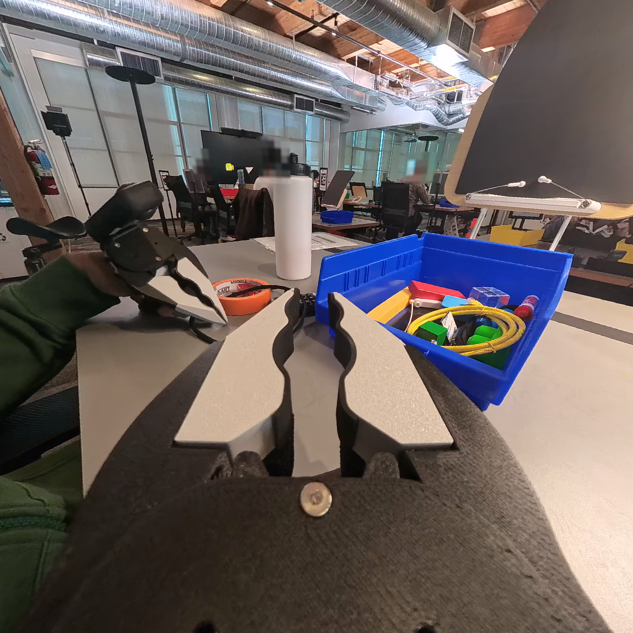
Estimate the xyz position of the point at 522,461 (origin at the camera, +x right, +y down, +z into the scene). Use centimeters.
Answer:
(15.4, 10.8, 19.9)

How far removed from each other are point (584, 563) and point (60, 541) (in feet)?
0.960

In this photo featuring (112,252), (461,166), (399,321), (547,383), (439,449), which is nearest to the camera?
(439,449)

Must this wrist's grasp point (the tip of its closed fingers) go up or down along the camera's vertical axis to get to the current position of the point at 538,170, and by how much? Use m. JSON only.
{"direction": "up", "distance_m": 0.249}

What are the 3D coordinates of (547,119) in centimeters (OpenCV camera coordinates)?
(41.2, -35.0, 47.3)

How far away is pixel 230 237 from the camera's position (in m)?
3.458

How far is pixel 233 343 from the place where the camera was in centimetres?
9.5

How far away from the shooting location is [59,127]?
3.740 metres

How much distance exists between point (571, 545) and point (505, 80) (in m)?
0.740

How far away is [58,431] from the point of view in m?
0.320

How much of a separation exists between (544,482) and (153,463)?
0.807 ft

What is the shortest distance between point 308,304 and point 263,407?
32.0cm

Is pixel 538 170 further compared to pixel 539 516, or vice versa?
pixel 538 170

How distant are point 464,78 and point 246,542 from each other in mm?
6234

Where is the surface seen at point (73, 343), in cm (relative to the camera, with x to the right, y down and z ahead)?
(-31.7, 3.5, 34.6)

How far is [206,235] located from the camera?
4355mm

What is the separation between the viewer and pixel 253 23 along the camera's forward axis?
3.944 m

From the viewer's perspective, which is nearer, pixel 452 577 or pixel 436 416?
pixel 452 577

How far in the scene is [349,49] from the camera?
188.54 inches

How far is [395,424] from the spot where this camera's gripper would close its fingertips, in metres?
0.097

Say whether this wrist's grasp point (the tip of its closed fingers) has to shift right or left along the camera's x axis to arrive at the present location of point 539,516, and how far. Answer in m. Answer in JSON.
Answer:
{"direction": "right", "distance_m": 0.045}

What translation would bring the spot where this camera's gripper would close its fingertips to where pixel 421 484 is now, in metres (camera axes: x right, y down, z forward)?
(0.022, 0.048, -0.100)

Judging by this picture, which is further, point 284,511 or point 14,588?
point 14,588

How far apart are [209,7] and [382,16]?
250.4 centimetres

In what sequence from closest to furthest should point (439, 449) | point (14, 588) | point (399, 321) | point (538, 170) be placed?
point (439, 449), point (14, 588), point (399, 321), point (538, 170)

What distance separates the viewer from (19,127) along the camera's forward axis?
12.473 feet

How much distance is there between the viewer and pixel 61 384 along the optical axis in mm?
1371
